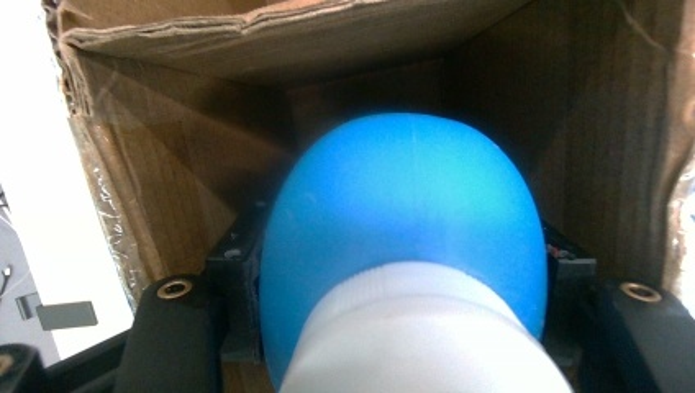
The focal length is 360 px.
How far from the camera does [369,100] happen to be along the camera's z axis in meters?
0.206

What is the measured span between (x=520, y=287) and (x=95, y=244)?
0.293 metres

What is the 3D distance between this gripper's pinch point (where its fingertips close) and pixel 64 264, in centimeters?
27.7

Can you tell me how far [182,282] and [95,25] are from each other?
4.9 cm

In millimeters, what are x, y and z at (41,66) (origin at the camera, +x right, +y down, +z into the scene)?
(-202, -87, 233)

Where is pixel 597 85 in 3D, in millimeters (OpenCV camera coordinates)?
(56, -25, 79)

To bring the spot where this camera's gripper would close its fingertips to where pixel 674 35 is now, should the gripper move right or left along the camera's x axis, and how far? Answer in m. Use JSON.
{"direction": "right", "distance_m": 0.043}

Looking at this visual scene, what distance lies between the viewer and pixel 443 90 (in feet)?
0.662

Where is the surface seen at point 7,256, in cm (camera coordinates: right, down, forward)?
(-26.3, 4.5, 27.3)

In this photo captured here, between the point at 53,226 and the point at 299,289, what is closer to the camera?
the point at 299,289

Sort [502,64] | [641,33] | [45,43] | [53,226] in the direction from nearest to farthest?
[641,33]
[502,64]
[45,43]
[53,226]

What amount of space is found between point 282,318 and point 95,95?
53mm

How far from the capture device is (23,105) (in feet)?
0.790

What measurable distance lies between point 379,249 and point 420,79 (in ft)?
0.524

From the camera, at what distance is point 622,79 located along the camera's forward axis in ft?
0.234

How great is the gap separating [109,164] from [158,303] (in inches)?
1.06

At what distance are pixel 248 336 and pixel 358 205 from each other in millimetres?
37

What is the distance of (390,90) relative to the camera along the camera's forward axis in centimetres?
20.5

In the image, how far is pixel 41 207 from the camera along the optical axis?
0.259 metres

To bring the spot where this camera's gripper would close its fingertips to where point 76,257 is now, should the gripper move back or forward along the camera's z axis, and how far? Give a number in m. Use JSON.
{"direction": "forward", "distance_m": 0.153}

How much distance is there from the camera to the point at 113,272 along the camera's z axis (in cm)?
26.7

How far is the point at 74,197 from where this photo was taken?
25.4 cm

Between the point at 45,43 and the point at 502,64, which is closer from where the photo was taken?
the point at 502,64

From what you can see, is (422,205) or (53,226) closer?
(422,205)

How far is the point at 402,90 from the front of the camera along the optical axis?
0.671 feet

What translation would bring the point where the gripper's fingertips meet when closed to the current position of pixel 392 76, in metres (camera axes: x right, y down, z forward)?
(0.016, -0.079, 0.094)

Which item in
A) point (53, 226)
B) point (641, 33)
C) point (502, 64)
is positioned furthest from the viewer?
point (53, 226)
